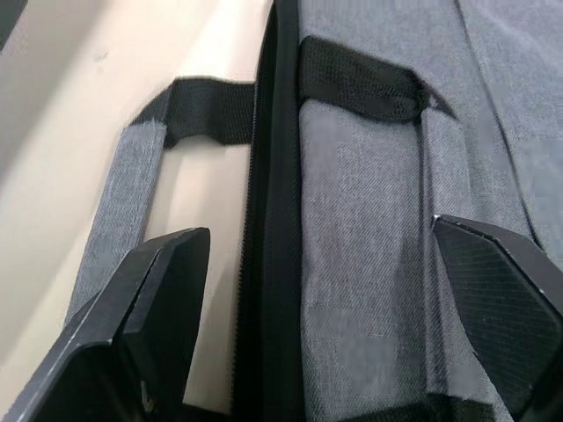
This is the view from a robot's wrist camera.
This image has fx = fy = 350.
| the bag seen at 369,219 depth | 11 centimetres. |
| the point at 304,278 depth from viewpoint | 10 centimetres. |
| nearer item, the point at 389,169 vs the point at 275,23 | The point at 389,169. |
